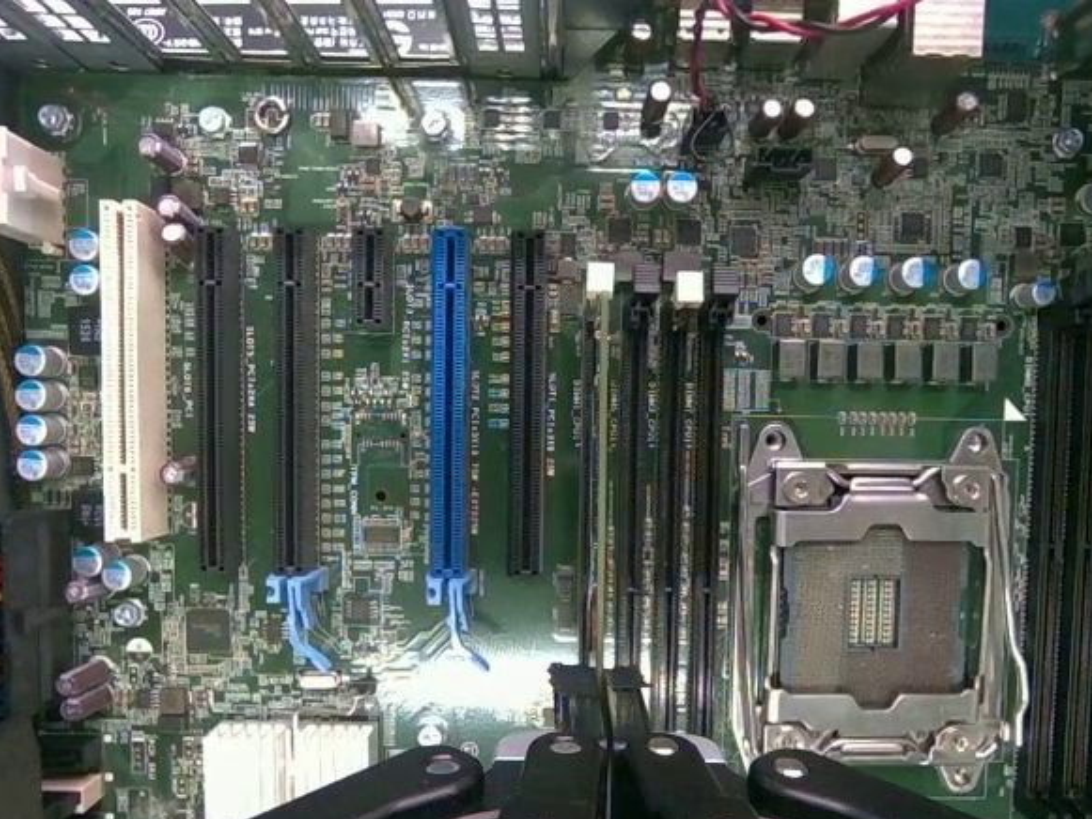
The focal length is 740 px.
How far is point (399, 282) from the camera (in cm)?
19.9
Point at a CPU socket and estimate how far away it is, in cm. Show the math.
Position in the image: (876, 649)
Endpoints: (877, 761), (885, 460)
Size in pixels = √((885 - 877)² + (761 - 460)²) = 301 px
True size ≈ 8.3 cm
Distance from the camera = focal length · true size / size in pixels = 740 · 8.3 / 301 = 20.4 cm
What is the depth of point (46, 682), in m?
0.189
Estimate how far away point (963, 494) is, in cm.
19.9
